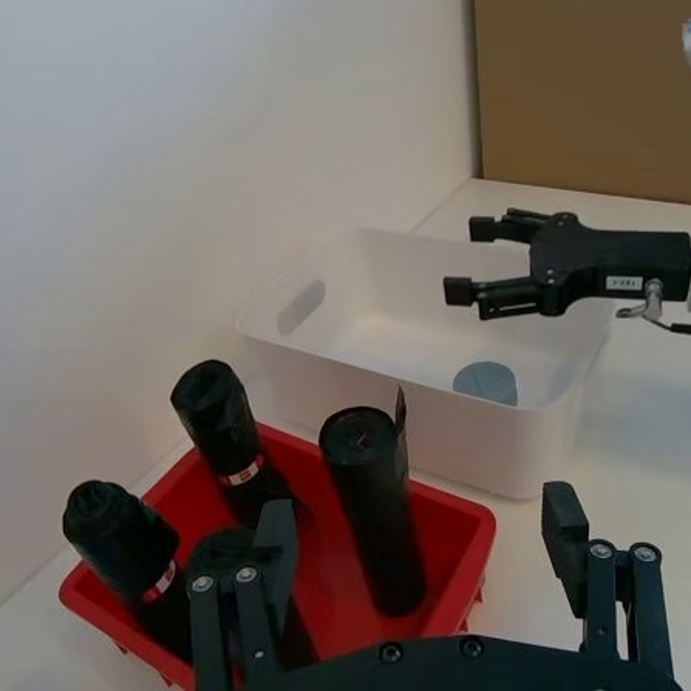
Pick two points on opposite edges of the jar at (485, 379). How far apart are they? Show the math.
Actual size ≈ 4.8 cm
Opposite edges: (458, 373), (516, 387)
Apparent size = √((516 − 458)² + (387 − 373)²) = 60 px
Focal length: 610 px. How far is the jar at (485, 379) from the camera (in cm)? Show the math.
Distance from the camera = focal length × actual size / apparent size = 610 × 4.8 / 60 = 48.8 cm
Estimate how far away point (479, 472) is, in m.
0.47
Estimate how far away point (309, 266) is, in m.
0.61
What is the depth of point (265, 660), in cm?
13.6
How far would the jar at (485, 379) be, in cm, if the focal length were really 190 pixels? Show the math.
Distance from the camera = focal length × actual size / apparent size = 190 × 4.8 / 60 = 15.2 cm
